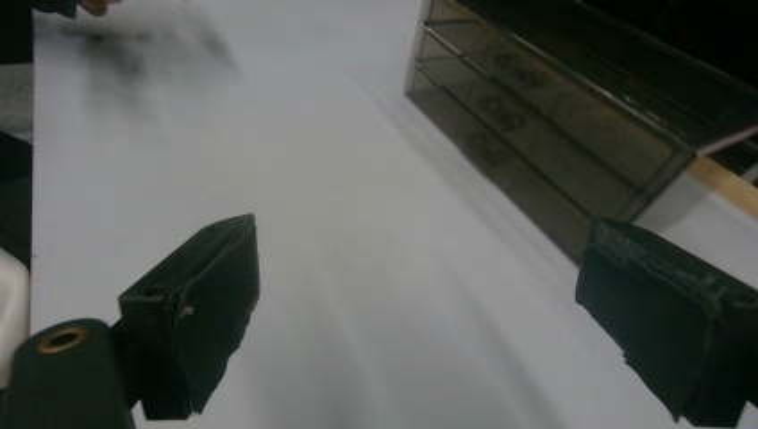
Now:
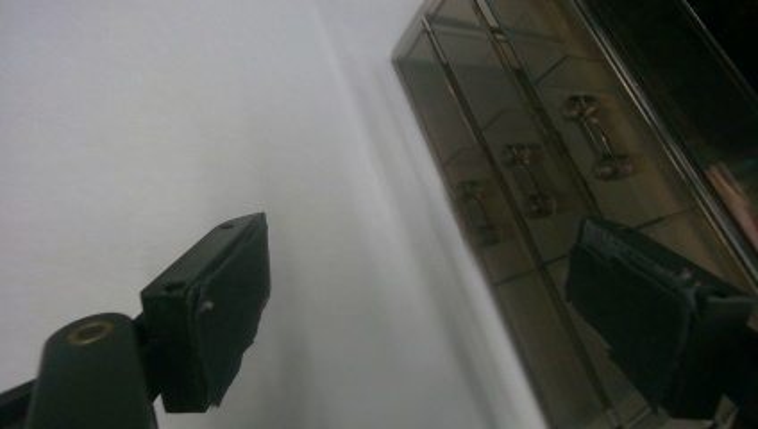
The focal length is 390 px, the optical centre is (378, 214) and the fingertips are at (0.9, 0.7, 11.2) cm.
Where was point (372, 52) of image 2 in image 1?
[392, 95]
